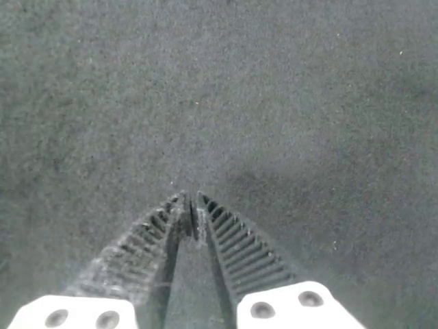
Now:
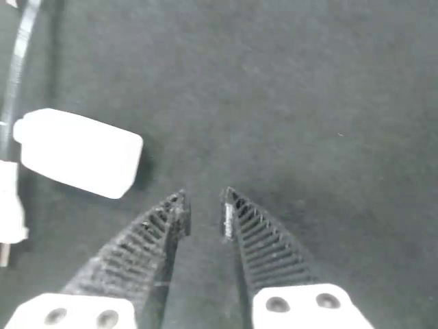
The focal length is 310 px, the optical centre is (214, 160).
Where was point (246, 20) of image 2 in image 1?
[71, 11]
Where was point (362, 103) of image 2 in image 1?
[210, 65]
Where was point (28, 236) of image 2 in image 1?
out of view
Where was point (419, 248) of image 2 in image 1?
[304, 194]
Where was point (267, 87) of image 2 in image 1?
[110, 73]
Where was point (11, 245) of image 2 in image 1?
out of view
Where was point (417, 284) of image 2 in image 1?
[312, 231]
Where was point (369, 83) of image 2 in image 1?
[213, 42]
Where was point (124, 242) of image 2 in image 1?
on the gripper
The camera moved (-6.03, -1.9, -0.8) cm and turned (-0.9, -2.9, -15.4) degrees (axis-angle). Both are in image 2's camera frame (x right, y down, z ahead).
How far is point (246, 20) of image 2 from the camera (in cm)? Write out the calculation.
Match in image 1: (71, 11)
Lens distortion: small
Without the rotation = (71, 11) rotated by (0.9, 2.9, 15.4) degrees = (133, -23)
Disparity in x = 133 - 246 = -113 px
Pixels from centre = 133 - 214 = -81 px
Depth = (focal length * move right - pixels from centre * move ahead) / disparity = (310 * (-6.03) - (-81) * (-0.8)) / (-113) = (-1869.3 - 64.8) / (-113) = -1934.1 / (-113) = 17.1 cm
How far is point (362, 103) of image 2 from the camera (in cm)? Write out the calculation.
Match in image 1: (210, 65)
Lens distortion: small
Without the rotation = (210, 65) rotated by (0.9, 2.9, 15.4) degrees = (252, 64)
Disparity in x = 252 - 362 = -110 px
Pixels from centre = 252 - 214 = 38 px
Depth = (focal length * move right - pixels from centre * move ahead) / disparity = (310 * (-6.03) - 38 * (-0.8)) / (-110) = (-1869.3 - (-30.4)) / (-110) = -1838.9 / (-110) = 16.7 cm
